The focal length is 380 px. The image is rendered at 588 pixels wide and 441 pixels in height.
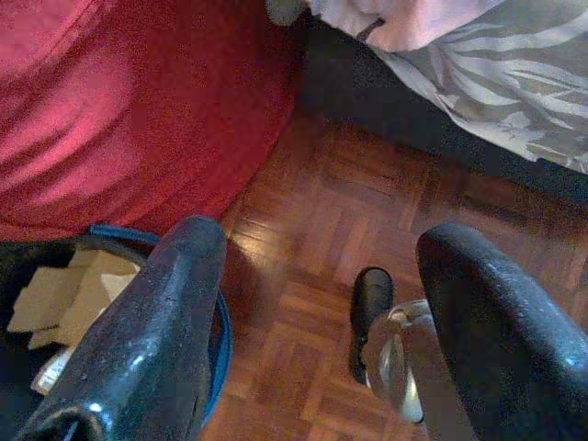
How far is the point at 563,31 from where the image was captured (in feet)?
0.976

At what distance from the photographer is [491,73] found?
366mm

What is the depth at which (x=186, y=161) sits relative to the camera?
0.456 m

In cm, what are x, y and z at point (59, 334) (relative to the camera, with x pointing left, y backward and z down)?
(34.8, -55.4, 17.4)

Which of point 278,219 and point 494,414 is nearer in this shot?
point 494,414

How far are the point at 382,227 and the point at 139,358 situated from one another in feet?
2.126

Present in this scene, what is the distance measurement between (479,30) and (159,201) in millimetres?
380

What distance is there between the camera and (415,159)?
2.221ft

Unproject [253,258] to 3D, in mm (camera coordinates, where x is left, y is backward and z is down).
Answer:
(72, -683, 73)

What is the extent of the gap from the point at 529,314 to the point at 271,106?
58.2cm

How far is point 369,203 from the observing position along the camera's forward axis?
677 mm

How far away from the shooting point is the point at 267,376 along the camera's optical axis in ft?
2.192

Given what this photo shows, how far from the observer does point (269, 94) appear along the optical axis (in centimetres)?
58.6

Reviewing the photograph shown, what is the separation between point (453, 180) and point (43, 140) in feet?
2.048

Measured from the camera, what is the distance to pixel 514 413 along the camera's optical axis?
6.2 centimetres

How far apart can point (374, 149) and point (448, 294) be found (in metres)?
0.622

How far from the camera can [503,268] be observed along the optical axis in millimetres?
72

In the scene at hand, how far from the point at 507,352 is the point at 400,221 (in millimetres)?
633

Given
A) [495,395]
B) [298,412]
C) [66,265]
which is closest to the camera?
[495,395]

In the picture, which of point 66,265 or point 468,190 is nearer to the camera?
point 66,265

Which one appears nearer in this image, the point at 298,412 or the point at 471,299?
the point at 471,299

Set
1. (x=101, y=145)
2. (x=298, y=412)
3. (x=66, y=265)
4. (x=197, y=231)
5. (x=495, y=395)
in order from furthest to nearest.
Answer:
(x=298, y=412) → (x=66, y=265) → (x=101, y=145) → (x=197, y=231) → (x=495, y=395)

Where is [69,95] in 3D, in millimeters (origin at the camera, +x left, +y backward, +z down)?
(163, -272, -91)
